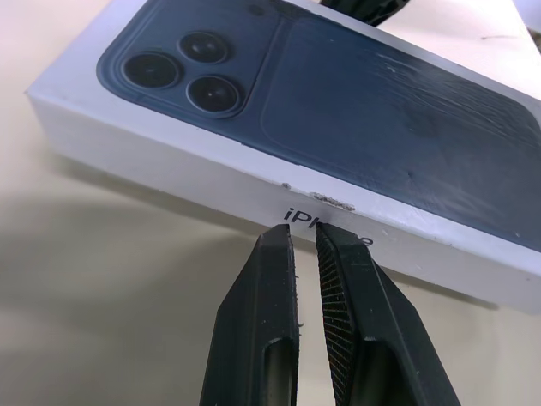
camera range gap point (493, 148) over point (297, 211) ... 0.030 metres
point (167, 21) depth value ... 0.115 metres
point (249, 144) depth estimate ... 0.095 metres
